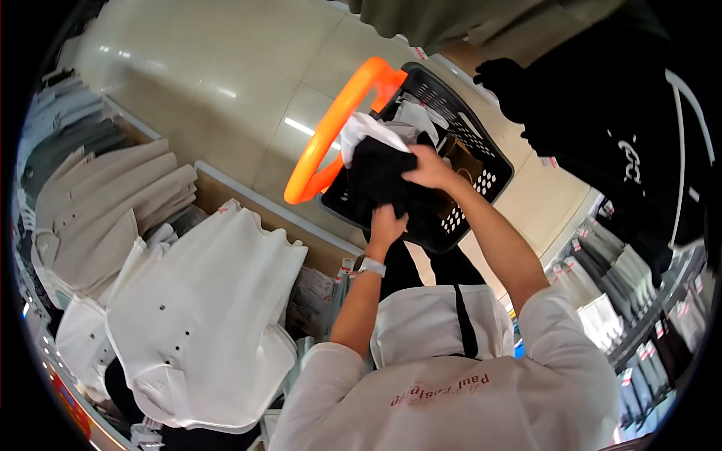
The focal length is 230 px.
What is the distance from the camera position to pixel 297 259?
29.31 inches

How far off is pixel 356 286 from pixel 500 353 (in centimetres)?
34.0

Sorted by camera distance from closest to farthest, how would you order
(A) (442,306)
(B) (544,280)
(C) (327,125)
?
(C) (327,125) → (B) (544,280) → (A) (442,306)

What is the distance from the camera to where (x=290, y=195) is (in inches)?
11.09

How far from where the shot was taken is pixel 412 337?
1.477ft

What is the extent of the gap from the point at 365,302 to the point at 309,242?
813 mm

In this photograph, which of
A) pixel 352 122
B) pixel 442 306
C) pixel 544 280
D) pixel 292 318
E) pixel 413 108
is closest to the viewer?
pixel 544 280

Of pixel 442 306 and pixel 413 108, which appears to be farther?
pixel 413 108

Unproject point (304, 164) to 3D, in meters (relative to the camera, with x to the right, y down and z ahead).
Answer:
(-0.074, -0.063, 0.257)

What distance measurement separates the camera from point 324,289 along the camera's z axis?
0.961 m

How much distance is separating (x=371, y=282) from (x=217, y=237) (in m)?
0.500

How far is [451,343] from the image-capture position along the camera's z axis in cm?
38.8

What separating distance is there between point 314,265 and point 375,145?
0.985m

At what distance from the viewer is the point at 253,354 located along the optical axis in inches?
16.20

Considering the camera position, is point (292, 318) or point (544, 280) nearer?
point (544, 280)

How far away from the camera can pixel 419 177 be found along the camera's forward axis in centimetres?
42.6

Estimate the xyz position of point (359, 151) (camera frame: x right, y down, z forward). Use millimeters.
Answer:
(-17, -130, 427)

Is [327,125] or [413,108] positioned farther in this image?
[413,108]

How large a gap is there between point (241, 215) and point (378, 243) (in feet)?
1.741

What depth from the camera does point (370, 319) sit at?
1.408ft

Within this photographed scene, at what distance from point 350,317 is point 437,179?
0.305 meters

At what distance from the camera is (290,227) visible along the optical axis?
1186mm

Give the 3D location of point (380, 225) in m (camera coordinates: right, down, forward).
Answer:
(0.025, 0.012, 0.496)
